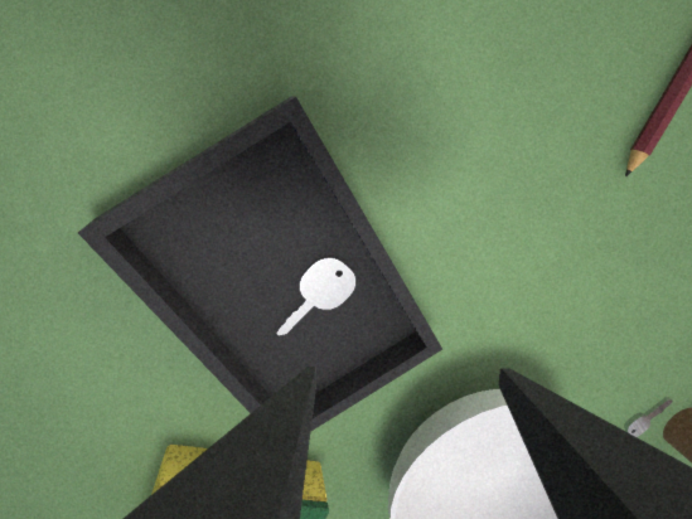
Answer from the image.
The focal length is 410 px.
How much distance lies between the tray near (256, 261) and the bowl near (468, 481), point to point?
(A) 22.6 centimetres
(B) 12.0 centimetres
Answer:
(A)
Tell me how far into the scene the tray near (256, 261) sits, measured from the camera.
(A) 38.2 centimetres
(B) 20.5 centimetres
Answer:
(B)
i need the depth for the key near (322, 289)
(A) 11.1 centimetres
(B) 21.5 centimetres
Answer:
(B)
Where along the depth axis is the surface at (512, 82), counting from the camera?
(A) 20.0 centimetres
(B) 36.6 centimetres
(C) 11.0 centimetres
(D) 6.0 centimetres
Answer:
(A)
